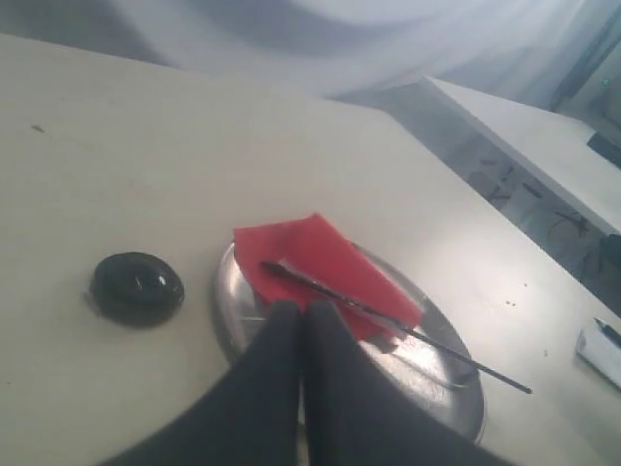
Question: Please report the distance between the lens and the tray at (446, 378). Use meters.
Answer: 0.520 m.

Question: Tell me: the spot at pixel (75, 279) or the table at (79, 146), which is nearer the camera?
Answer: The spot at pixel (75, 279).

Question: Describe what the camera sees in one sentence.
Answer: A round metal tray holding a red cloth and a thin dark stick sits on a pale table, with a rounded black object to its left and the dark gripper in the foreground.

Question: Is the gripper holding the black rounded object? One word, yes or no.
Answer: No

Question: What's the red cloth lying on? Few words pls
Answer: the round metal tray

